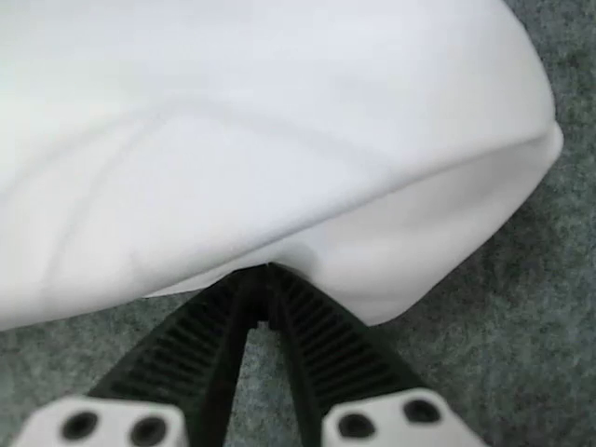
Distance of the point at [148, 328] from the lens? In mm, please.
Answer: 139
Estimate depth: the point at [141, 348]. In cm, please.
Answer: 8.9
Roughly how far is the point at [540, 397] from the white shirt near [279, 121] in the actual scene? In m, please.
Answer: 0.119
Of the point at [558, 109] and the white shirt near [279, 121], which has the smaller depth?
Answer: white shirt near [279, 121]
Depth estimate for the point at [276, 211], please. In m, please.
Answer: 0.111
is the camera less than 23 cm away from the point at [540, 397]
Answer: yes
